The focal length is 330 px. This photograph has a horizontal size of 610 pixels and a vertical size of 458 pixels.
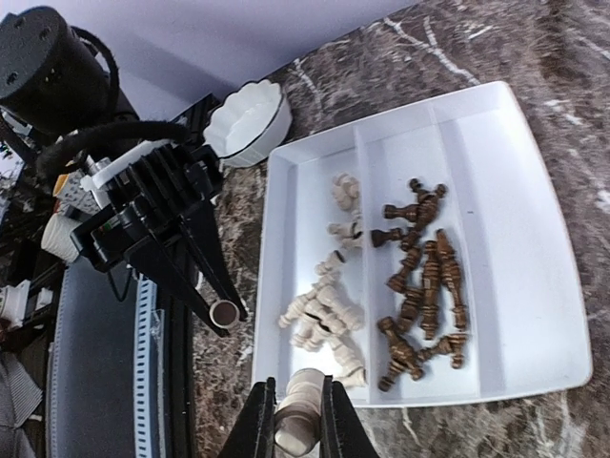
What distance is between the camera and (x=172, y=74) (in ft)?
1.80

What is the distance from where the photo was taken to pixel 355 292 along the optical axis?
0.29m

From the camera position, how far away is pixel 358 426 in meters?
0.07

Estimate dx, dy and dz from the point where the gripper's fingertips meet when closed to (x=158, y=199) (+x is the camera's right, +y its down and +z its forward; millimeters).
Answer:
(-76, -68, 75)

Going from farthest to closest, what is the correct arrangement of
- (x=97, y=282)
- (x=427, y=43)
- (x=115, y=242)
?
(x=97, y=282), (x=427, y=43), (x=115, y=242)

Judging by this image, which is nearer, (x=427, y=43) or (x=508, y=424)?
(x=508, y=424)

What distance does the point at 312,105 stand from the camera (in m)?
0.42

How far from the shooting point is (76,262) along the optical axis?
25.47 inches

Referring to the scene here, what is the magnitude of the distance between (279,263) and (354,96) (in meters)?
0.23

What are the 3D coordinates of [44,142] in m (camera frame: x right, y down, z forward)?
(-0.185, -0.064, 0.185)

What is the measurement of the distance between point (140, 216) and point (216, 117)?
34.5 cm

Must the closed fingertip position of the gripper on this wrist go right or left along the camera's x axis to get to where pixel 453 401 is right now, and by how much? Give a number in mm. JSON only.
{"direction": "right", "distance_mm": 118}

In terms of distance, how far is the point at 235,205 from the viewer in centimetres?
41.8

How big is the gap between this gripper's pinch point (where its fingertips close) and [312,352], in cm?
19.9

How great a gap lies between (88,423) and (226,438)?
1.095 ft

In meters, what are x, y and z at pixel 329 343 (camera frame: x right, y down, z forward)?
(0.030, 0.101, 0.278)

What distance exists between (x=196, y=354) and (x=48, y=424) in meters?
0.55

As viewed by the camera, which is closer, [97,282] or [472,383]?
[472,383]

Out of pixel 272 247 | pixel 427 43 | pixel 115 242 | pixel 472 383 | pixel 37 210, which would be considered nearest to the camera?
pixel 115 242

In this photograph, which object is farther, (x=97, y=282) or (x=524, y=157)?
(x=97, y=282)

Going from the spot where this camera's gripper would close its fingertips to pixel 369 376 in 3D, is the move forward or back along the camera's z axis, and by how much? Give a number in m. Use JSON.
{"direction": "forward", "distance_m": 0.134}

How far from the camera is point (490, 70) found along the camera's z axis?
29.7 cm

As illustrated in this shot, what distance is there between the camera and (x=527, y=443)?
0.16 metres

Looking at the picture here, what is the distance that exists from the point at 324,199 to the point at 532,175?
21.0 centimetres

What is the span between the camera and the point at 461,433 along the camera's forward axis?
0.19 m

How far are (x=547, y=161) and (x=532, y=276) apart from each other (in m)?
0.11

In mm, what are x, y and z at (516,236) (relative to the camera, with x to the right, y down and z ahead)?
(181, 5, 228)
